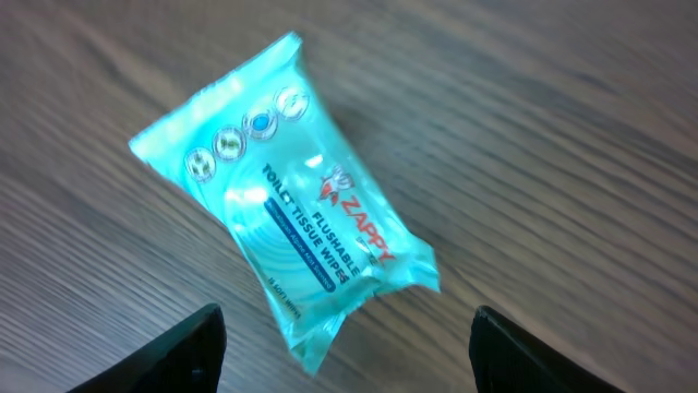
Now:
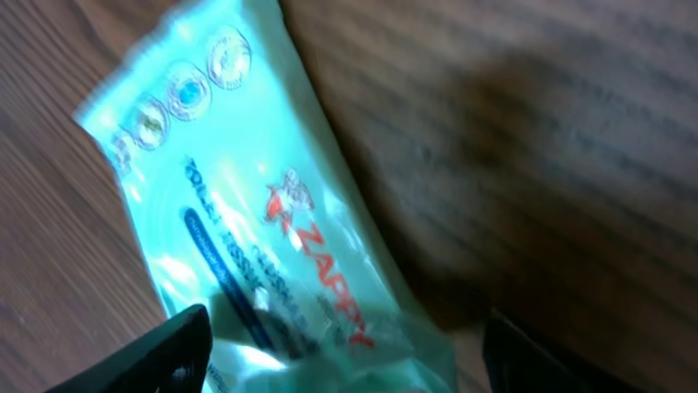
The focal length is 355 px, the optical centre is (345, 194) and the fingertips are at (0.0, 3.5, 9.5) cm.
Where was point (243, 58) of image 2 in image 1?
[303, 99]
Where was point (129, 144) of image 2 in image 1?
[207, 158]
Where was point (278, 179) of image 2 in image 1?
[328, 173]
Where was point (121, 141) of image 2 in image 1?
[197, 156]
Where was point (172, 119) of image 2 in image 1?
[248, 140]
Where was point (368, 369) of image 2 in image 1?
[393, 271]
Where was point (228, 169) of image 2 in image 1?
[294, 169]
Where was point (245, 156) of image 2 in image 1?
[306, 160]
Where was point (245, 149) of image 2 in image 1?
[306, 155]
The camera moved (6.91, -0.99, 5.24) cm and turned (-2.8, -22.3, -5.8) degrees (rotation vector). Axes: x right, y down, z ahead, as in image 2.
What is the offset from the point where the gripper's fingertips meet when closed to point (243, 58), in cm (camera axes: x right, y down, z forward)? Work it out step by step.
Match in image 1: (303, 99)
Lens distortion: small
Corrected for the turn = (303, 99) rotated by (2.8, 22.3, 5.8) degrees = (456, 79)
Shift in x = 456 - 243 = 213 px
Pixels from centre = 456 - 345 = 111 px
Depth = (focal length × move right - pixels from centre × move ahead) / shift = (355 × 6.91 - 111 × 5.24) / 213 = (2453.05 - 581.64) / 213 = 1871.41 / 213 = 8.8 cm
Right of the camera = (x - centre x) × depth / focal length = (243 - 345) × 8.8 / 355 = -2.5 cm
Down from the camera = (y - centre y) × depth / focal length = (58 - 194) × 8.8 / 355 = -3.4 cm
Offset = (right, down, depth) - fingertips = (-2.5, -3.4, 8.8) - (0.0, 3.5, 9.5) = (-2.5, -6.9, -0.7) cm
Would closing now pinch that exact spot? no
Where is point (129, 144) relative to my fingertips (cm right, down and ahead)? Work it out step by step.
Match in image 1: (207, 158)
Lens distortion: small
Corrected for the turn = (207, 158) rotated by (2.8, 22.3, 5.8) degrees = (356, 137)
Shift in x = 356 - 129 = 227 px
Pixels from centre = 356 - 345 = 11 px
Depth = (focal length × move right - pixels from centre × move ahead) / shift = (355 × 6.91 - 11 × 5.24) / 227 = (2453.05 - 57.64) / 227 = 2395.41 / 227 = 10.6 cm
Right of the camera = (x - centre x) × depth / focal length = (129 - 345) × 10.6 / 355 = -6.4 cm
Down from the camera = (y - centre y) × depth / focal length = (144 - 194) × 10.6 / 355 = -1.5 cm
Offset = (right, down, depth) - fingertips = (-6.4, -1.5, 10.6) - (0.0, 3.5, 9.5) = (-6.4, -5.0, 1.1) cm
Would closing now pinch that exact spot? no
